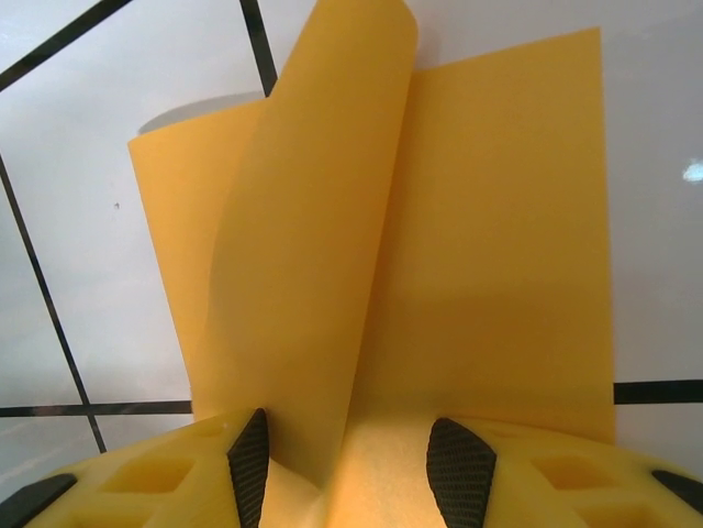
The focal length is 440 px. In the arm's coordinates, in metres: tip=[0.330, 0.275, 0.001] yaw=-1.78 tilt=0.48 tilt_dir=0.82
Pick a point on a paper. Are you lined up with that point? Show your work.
Paper: at (504, 253)
Spot straight below the gripper: (360, 429)
Error right in the picture ~ 0.027 m
Error up in the picture ~ 0.041 m
Picture right, in the arm's axes = (cos(yaw), sin(yaw)) = (cos(-1.78), sin(-1.78)) = (-0.208, -0.978)
Picture up, in the arm's axes = (-sin(yaw), cos(yaw)) = (0.978, -0.208)
Move = error right * picture right + error up * picture up = 0.027 * (-0.208, -0.978) + 0.041 * (0.978, -0.208) = (0.034, -0.035) m
New position = tip + move = (0.330, 0.275) + (0.034, -0.035) = (0.364, 0.240) m
Length of the move = sqrt(0.034**2 + (-0.035)**2) = 0.049 m
Lined up (within 0.02 m)? 0.049 >= 0.02, so no
